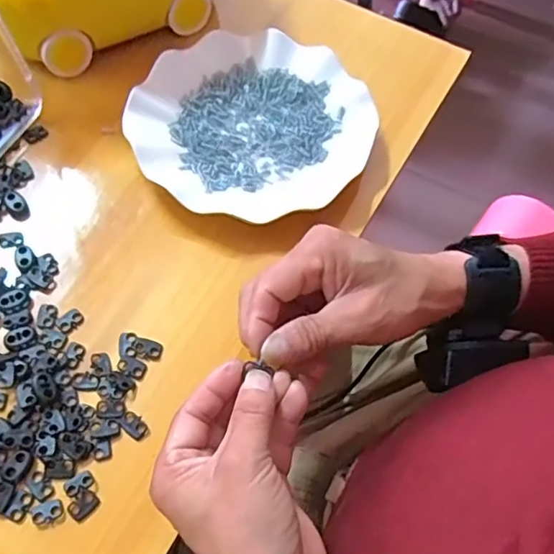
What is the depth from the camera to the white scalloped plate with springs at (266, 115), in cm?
44.3
